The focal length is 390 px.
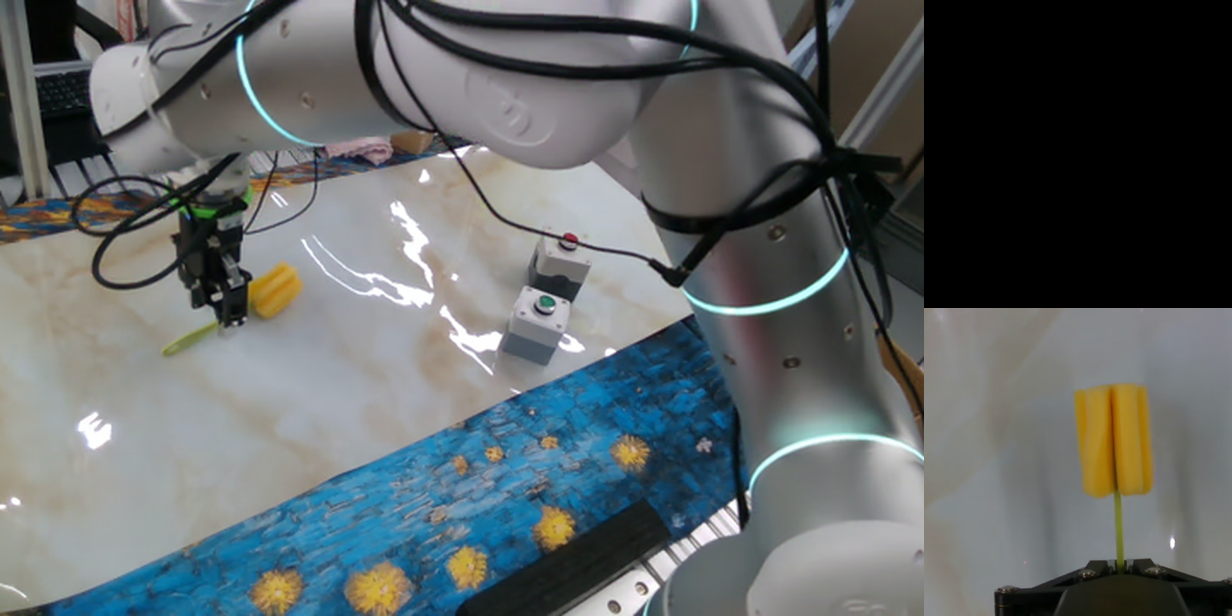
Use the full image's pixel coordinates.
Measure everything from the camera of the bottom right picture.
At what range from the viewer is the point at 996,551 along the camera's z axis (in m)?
0.34

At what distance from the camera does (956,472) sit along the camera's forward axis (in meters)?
0.34

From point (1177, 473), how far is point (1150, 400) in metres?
0.07

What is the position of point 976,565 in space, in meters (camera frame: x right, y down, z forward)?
(-0.085, 0.087, 0.338)

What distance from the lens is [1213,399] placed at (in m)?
0.31

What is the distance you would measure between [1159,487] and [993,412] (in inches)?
5.91

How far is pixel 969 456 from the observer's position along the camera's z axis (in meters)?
0.33

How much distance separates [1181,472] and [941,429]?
20.1 cm

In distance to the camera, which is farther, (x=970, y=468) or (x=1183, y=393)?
(x=970, y=468)

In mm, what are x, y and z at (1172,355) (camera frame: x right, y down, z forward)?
(76, -87, 309)

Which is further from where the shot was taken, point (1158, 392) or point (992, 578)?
point (992, 578)

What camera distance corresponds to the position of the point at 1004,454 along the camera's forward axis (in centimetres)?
33.0

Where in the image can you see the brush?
(1113, 441)

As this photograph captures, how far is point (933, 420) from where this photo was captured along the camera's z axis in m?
0.34

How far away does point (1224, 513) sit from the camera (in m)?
0.31

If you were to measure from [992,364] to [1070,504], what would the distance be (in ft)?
0.43

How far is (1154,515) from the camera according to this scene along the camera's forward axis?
31.8cm
